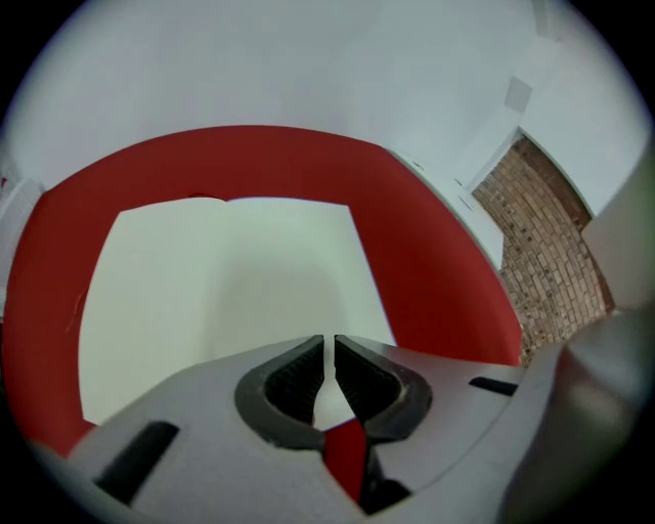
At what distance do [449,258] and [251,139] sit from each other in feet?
1.53

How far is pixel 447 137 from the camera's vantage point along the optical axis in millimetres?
577

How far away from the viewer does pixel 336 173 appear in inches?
10.53

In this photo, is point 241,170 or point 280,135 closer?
point 241,170

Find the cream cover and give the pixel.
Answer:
(235, 276)

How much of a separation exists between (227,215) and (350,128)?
51.4 cm

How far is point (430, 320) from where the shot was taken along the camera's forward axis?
0.17 metres

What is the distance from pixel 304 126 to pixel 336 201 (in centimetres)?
34.1

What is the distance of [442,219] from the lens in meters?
0.34

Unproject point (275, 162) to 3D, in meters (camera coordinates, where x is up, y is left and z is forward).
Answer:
(0.171, 0.089, 0.229)

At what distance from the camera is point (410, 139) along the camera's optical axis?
1.758ft

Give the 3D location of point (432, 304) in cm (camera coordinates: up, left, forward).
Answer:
(-5.7, -14.0, 18.0)

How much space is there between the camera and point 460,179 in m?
0.91

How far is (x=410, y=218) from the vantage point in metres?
0.27

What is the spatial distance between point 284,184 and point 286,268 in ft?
0.44

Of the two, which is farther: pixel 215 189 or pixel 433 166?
pixel 433 166

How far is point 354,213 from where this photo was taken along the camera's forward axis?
0.22 meters

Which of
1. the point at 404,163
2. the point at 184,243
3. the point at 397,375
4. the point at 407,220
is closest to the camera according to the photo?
the point at 397,375

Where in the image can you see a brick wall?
(541, 235)
